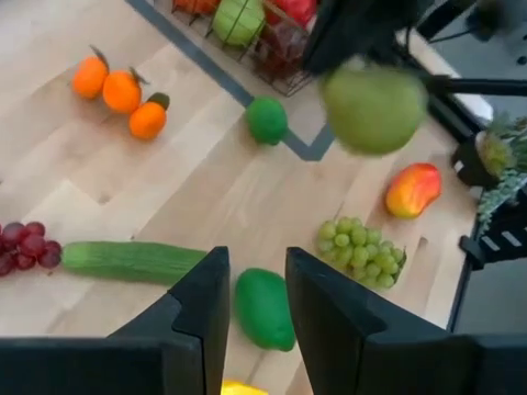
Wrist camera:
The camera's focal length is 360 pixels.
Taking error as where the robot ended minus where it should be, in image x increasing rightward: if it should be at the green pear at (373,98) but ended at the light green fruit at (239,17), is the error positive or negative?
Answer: negative
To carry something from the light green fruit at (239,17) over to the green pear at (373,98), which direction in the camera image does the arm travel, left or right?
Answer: right
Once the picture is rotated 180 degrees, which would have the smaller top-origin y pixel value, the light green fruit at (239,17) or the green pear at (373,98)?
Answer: the green pear
